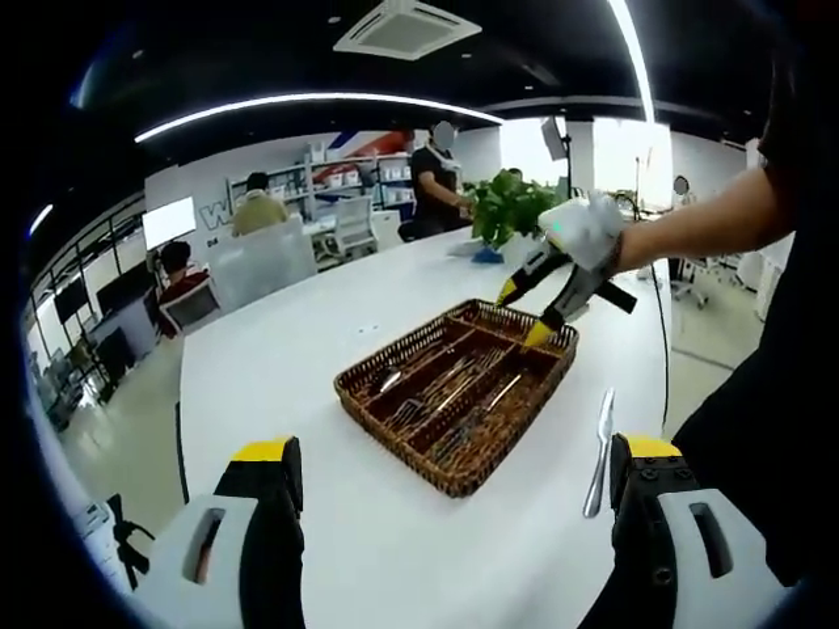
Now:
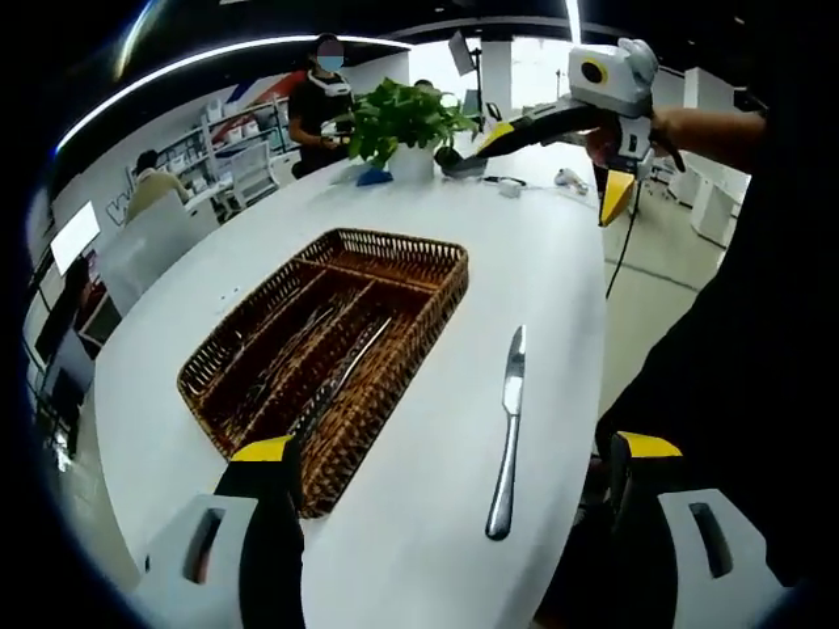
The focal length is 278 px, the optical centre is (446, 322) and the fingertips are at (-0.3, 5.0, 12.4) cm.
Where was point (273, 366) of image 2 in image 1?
[428, 391]
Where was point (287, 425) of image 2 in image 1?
[443, 432]
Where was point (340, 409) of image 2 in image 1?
[487, 427]
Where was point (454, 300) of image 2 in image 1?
[567, 366]
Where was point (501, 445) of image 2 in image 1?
[596, 459]
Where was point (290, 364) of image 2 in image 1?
[444, 392]
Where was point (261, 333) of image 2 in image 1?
[425, 365]
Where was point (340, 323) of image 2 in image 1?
[490, 369]
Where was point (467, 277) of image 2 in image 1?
[575, 351]
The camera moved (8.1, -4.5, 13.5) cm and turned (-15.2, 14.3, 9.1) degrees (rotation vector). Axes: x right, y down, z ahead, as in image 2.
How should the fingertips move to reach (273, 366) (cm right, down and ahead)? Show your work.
Match in image 1: (428, 391)
Lens distortion: too large to triangulate
Depth ~ 28.3 cm
Right of the camera ~ -20.7 cm
Down from the camera ~ 5.2 cm
Offset = (right, down, depth) - fingertips = (-20.7, 5.2, 28.3) - (-0.3, 5.0, 12.4) = (-20.4, 0.2, 15.9) cm
Would the fingertips close on that exact spot? no
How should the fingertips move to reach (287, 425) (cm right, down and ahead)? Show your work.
Match in image 1: (443, 432)
Lens distortion: too large to triangulate
Depth ~ 23.0 cm
Right of the camera ~ -15.8 cm
Down from the camera ~ 10.2 cm
Offset = (right, down, depth) - fingertips = (-15.8, 10.2, 23.0) - (-0.3, 5.0, 12.4) = (-15.5, 5.2, 10.6) cm
Would the fingertips close on that exact spot? no
